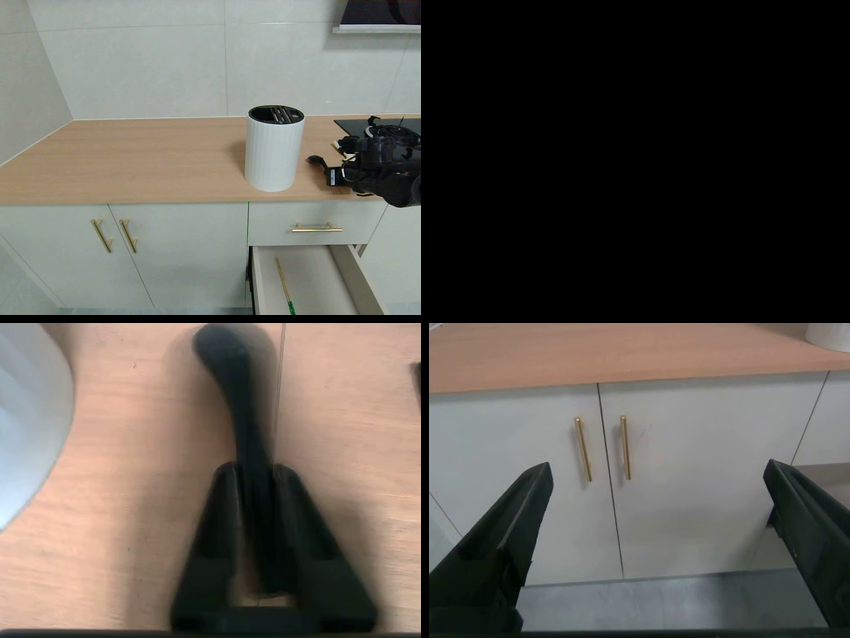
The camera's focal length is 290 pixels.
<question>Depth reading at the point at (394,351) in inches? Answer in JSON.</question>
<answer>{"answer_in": 6.1}</answer>
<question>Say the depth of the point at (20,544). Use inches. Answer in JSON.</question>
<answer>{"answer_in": 6.1}</answer>
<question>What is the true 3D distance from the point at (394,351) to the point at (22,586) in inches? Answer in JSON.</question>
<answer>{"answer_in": 9.3}</answer>
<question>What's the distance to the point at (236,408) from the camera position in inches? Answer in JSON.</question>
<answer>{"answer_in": 5.9}</answer>
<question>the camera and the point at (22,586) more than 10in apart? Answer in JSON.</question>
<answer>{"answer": false}</answer>
